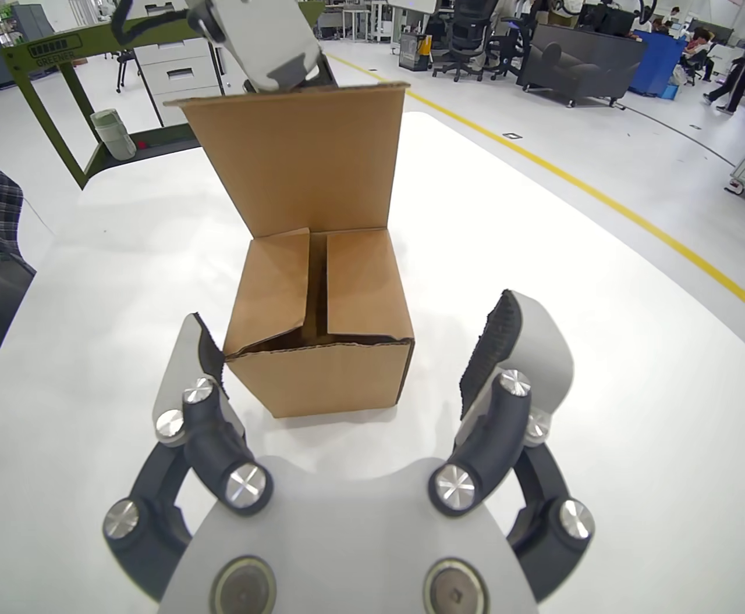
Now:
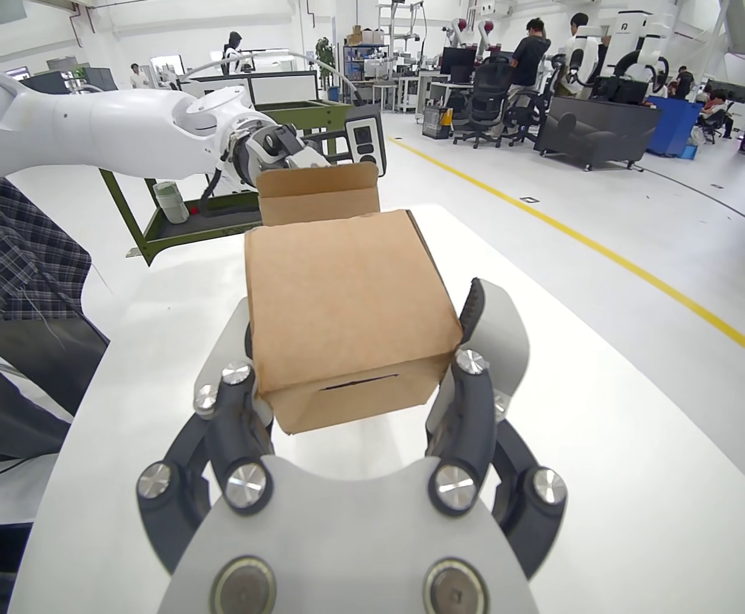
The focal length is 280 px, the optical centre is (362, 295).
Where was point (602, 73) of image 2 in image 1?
[588, 2]
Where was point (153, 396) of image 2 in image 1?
[90, 328]
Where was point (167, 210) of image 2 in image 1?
[110, 144]
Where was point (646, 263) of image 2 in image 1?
[626, 201]
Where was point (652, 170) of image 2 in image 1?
[633, 109]
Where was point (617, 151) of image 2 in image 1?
[600, 87]
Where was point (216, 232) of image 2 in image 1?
hidden
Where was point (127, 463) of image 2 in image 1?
[59, 405]
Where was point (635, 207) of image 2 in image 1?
[616, 146]
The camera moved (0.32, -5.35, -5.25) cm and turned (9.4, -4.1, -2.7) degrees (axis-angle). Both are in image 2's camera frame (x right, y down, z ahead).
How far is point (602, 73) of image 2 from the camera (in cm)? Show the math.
Same point in image 1: (588, 2)
Lens distortion: too large to triangulate
Depth ~ 319.0 cm
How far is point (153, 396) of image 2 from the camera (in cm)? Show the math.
Same point in image 1: (90, 328)
Lens distortion: too large to triangulate
Depth ~ 29.5 cm
